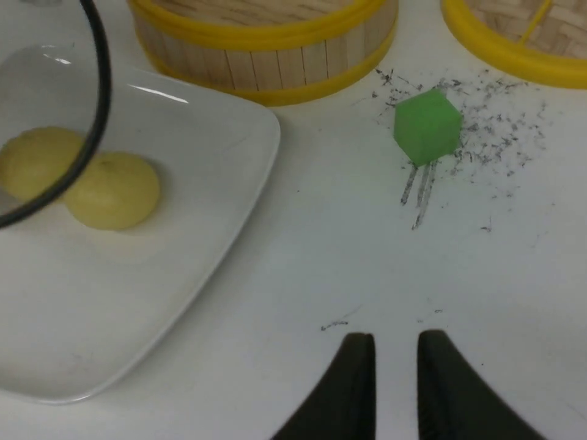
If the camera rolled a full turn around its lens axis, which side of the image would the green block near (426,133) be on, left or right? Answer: right
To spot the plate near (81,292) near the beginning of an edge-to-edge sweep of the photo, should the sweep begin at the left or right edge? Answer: left
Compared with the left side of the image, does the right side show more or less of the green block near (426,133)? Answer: more
